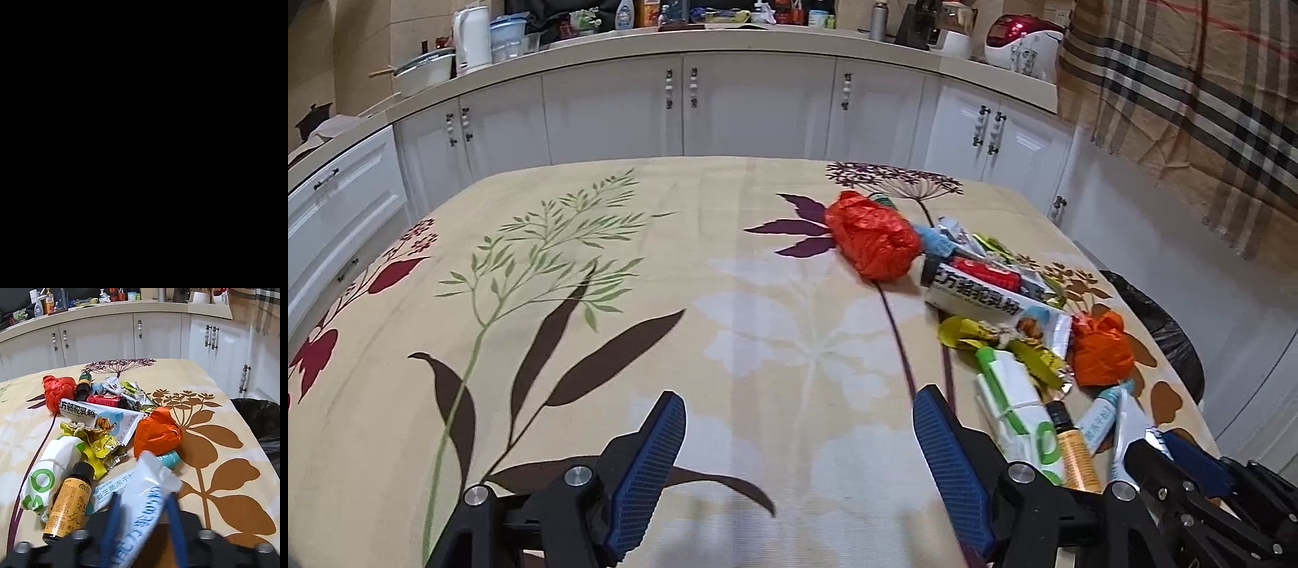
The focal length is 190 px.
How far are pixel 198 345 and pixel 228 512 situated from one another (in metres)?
1.073

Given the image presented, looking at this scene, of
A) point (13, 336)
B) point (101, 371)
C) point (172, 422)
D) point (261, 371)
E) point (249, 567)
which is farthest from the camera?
point (13, 336)

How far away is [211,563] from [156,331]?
3.993 feet

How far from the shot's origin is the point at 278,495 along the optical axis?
0.131m

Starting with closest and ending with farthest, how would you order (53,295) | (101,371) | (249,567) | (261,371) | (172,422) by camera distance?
(249,567), (172,422), (101,371), (261,371), (53,295)

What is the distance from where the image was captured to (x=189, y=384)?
31.8 cm

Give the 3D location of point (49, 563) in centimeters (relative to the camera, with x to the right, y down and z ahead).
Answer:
(-3.8, 5.3, 5.8)

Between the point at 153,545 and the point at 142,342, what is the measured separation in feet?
3.855

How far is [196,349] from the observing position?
3.492 ft

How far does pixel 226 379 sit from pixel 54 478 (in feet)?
2.791

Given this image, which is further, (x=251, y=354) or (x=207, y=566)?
(x=251, y=354)

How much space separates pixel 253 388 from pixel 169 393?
51.3 cm

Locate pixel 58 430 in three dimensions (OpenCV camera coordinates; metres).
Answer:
(-0.104, 0.002, 0.230)

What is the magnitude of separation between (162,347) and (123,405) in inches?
41.27

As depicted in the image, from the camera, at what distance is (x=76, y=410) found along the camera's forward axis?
8.30 inches

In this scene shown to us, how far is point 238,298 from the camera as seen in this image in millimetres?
478

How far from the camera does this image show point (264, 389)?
0.565 metres

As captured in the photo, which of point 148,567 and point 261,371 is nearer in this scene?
point 148,567

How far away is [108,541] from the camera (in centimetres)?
7.2

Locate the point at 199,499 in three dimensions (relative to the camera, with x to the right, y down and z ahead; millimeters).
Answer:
(47, 56, 140)

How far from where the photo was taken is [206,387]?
305 mm

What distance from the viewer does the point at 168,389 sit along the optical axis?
0.992 ft

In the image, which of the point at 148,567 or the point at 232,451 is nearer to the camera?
the point at 148,567
